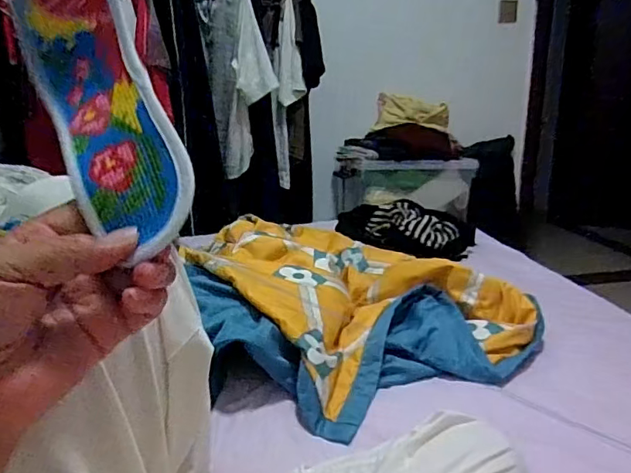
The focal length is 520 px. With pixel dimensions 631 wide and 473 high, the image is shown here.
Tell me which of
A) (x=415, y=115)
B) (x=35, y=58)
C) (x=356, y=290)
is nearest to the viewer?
(x=35, y=58)

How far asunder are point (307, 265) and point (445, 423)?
49.9cm

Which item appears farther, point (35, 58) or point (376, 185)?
point (376, 185)

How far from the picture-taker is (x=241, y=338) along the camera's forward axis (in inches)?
31.55

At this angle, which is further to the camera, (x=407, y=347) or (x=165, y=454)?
(x=407, y=347)

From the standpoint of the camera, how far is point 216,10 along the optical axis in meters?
1.787

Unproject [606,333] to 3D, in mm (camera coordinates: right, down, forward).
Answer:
(578, 193, 1027)

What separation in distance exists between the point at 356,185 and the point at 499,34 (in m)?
0.994

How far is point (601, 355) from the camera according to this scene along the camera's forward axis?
0.985 m

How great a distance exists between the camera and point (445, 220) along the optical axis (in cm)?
146.2

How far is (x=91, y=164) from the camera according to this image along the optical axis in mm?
258

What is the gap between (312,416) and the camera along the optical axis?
76.1 cm

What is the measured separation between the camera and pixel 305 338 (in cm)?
80.2

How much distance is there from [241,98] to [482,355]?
4.223 ft

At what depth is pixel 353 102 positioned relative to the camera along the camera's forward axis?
2.433m

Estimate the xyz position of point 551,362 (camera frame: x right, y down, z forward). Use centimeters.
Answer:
(44.8, 24.0, 98.1)

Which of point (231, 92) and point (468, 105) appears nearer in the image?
point (231, 92)

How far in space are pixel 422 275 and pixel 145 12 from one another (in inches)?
48.40

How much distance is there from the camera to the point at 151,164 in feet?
0.808

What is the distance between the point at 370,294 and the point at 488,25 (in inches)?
68.61

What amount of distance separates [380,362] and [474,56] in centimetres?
190.9

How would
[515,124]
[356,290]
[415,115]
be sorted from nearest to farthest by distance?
[356,290]
[415,115]
[515,124]

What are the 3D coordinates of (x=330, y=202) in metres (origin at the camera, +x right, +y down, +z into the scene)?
(0.074, -0.169, 2.541)
